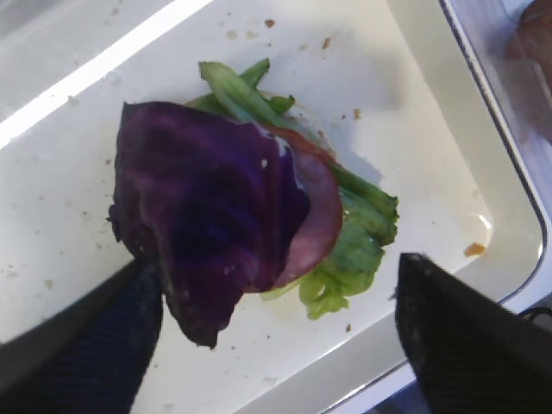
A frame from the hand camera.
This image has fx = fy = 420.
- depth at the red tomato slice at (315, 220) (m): 0.152
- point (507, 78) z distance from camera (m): 0.190
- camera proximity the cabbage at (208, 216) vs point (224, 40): cabbage at (208, 216)
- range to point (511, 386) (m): 0.066
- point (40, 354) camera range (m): 0.070
